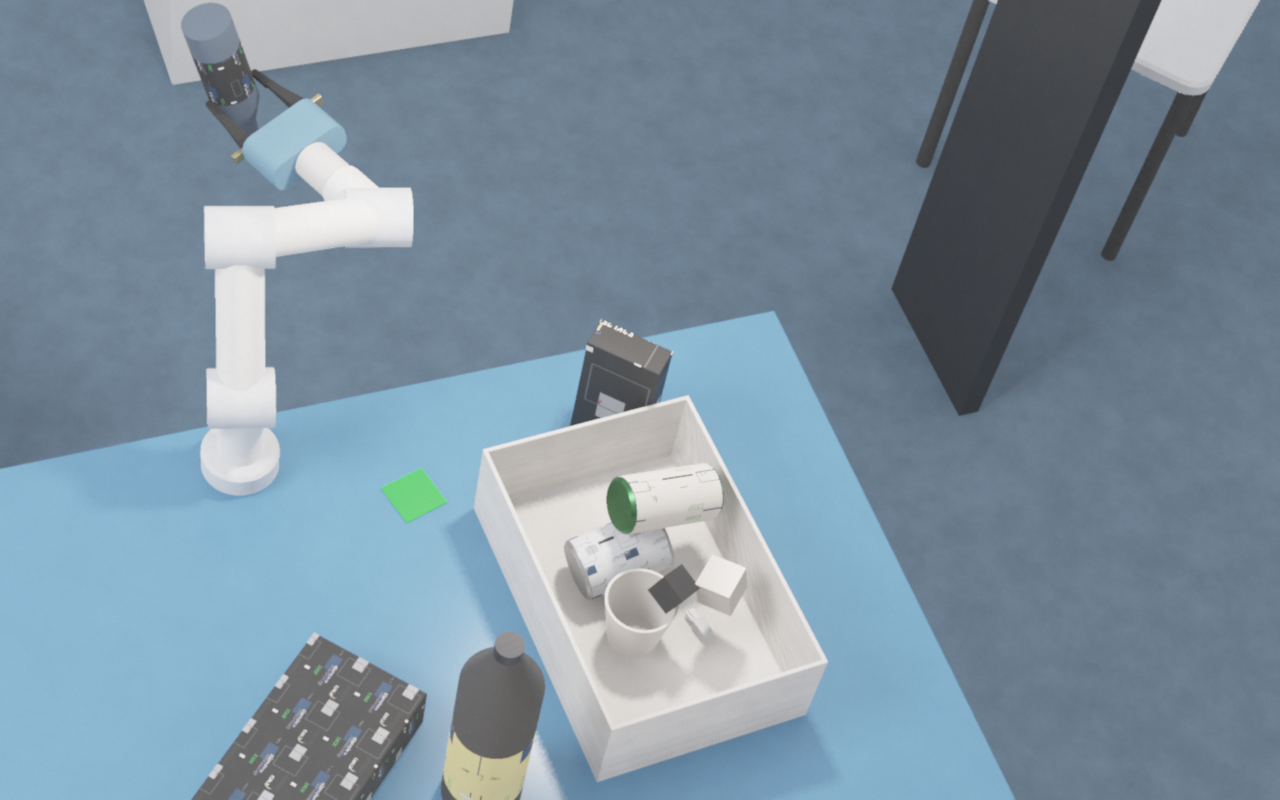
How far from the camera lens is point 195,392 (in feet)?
12.190

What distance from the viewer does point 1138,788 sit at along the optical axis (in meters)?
3.535

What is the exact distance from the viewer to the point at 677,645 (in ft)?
8.683

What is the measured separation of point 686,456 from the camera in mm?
2757

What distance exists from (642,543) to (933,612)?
1.159 m

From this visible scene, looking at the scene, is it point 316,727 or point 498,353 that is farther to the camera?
point 498,353

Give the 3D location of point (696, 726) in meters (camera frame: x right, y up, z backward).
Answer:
(0.062, -0.358, -2.520)

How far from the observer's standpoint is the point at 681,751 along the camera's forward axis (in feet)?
8.394

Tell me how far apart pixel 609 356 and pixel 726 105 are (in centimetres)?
169.5

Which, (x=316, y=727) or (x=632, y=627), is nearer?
(x=316, y=727)

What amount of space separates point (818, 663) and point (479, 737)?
1.350ft

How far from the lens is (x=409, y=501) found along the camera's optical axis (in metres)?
2.711

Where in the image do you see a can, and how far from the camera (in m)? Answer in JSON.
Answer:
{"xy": [664, 498], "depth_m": 2.579}

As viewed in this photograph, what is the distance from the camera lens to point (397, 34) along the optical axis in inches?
165.37

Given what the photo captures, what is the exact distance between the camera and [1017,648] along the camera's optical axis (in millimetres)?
3655

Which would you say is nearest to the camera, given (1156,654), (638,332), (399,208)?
(399,208)

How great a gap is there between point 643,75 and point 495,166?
0.376m

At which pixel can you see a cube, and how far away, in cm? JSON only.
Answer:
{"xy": [673, 589], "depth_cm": 254.8}

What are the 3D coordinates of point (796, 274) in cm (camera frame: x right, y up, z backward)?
(27.6, 22.1, -405.5)
